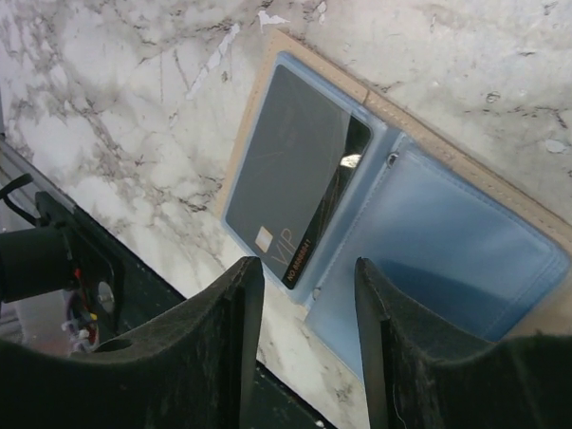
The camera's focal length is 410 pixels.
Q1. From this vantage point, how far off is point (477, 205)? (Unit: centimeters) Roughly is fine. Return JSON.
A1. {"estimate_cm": 12}

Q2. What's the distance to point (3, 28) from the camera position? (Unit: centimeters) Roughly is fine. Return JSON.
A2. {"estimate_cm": 48}

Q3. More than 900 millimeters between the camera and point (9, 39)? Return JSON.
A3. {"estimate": false}

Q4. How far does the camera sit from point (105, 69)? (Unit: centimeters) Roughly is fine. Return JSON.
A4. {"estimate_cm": 31}

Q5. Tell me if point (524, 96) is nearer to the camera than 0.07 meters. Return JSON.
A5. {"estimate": false}

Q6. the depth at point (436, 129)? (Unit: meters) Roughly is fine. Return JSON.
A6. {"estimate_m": 0.14}

